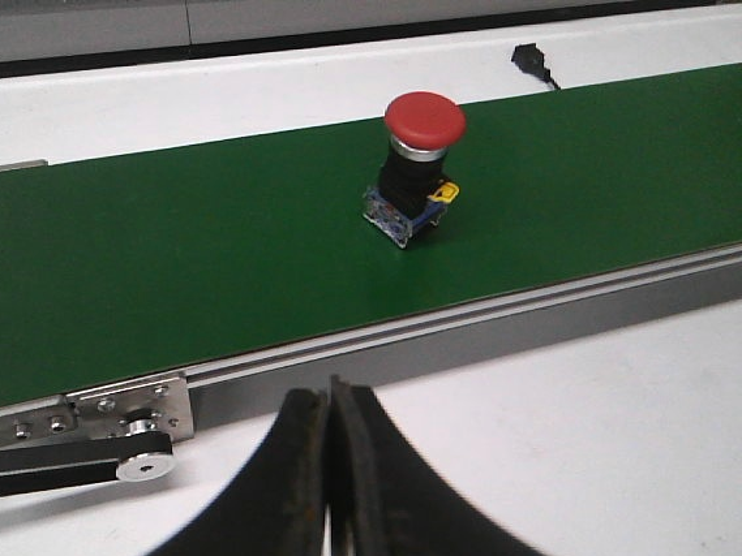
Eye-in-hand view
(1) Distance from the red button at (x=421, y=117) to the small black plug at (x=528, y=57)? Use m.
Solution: Just about 0.335 m.
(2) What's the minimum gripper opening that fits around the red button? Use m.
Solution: Around 0.035 m, I'd say.
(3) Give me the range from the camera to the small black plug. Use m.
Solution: I'd say 0.563 m.
